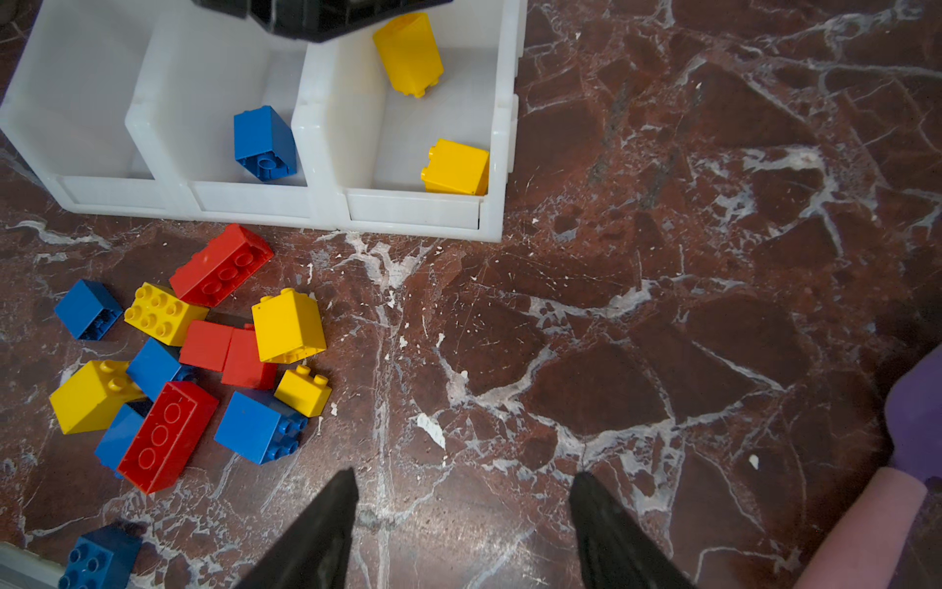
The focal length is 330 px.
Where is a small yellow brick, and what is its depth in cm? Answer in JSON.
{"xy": [86, 401], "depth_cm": 23.7}
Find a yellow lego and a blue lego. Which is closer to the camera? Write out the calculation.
Yellow lego: at (158, 313), depth ≈ 25.8 cm
Blue lego: at (260, 428), depth ≈ 21.7 cm
Comparison: 21.7 < 25.8
Closer to the camera: blue lego
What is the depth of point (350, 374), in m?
0.248
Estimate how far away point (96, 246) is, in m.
0.303
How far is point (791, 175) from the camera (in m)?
0.233
